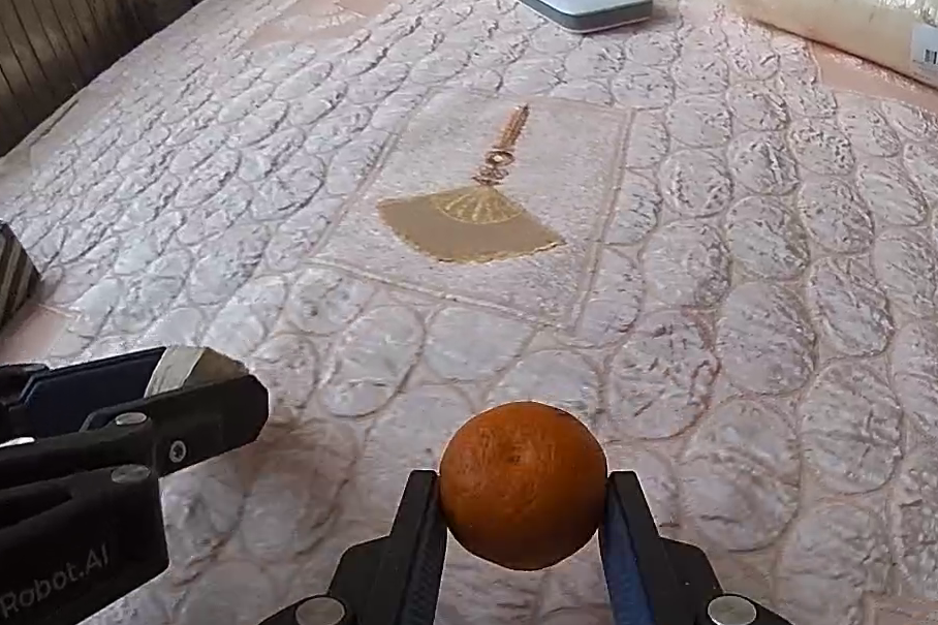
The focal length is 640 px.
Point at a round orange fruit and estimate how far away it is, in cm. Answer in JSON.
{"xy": [525, 475], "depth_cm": 10.8}
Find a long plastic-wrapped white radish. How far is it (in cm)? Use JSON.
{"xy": [932, 19], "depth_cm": 23.2}
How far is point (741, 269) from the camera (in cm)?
19.9
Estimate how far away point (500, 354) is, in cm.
18.9
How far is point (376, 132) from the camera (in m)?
0.282
